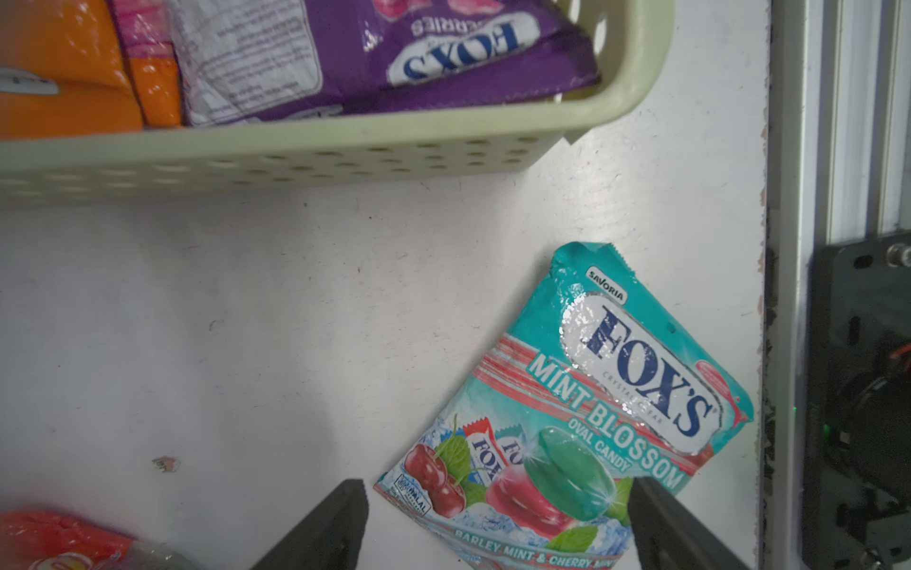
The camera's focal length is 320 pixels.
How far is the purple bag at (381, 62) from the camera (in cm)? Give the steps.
Real size ≈ 12.6 cm
Endpoints: (179, 62), (596, 62)
Apparent size = 596 − 179 = 417 px
Distance = focal length × real size / apparent size = 320 × 12.6 / 417 = 9.7 cm
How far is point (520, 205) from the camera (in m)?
0.15
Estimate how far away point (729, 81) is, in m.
0.15
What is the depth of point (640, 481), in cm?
8.7
